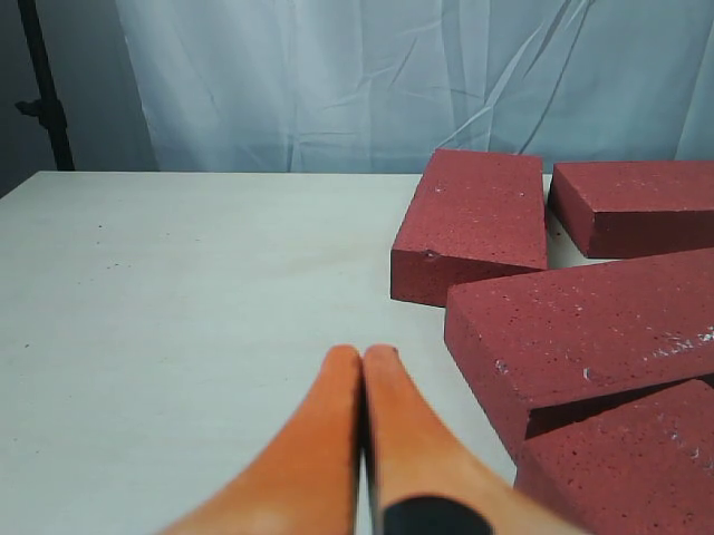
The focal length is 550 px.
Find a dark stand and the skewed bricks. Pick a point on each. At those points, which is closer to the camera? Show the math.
Dark stand: pixel (49, 113), depth ≈ 71.9 cm
Skewed bricks: pixel (473, 223), depth ≈ 47.5 cm
Depths: 47.5 < 71.9
Closer to the camera: skewed bricks
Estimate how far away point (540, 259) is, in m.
0.42
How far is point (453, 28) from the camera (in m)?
0.65
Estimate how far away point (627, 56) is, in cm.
66.0
